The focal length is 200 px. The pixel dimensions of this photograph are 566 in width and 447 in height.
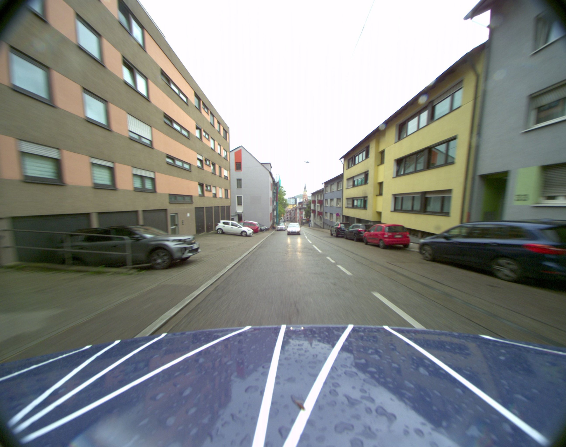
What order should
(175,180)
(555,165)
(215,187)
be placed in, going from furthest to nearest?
1. (215,187)
2. (175,180)
3. (555,165)

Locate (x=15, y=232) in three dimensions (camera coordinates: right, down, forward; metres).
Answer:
(-8.08, 0.19, 5.99)

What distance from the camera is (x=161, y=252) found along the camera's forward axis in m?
6.37

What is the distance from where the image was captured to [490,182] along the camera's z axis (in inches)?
356

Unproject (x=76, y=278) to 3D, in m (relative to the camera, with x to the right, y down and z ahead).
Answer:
(-5.78, 1.47, 5.54)

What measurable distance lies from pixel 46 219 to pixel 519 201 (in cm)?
1702

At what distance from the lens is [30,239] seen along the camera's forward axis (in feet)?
20.8

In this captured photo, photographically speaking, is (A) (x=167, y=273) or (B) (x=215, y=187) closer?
(A) (x=167, y=273)

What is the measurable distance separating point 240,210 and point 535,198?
34.7 m

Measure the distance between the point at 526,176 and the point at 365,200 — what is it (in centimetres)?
1545

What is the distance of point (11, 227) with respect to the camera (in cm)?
588

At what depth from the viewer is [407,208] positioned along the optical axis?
15000 mm

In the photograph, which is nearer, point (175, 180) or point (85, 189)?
point (85, 189)

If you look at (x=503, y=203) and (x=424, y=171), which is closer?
(x=503, y=203)

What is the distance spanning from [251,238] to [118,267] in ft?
45.8

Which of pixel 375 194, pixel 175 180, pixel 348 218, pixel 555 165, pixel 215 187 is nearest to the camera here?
pixel 555 165

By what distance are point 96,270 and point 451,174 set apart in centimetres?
1591

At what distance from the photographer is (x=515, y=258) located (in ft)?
16.1

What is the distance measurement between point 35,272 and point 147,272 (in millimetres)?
2629

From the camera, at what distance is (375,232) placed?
12705 mm

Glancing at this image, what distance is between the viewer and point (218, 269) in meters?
7.00

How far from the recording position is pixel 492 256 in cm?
548

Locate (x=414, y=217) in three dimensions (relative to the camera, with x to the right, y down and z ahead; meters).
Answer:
(8.93, -0.53, 13.59)
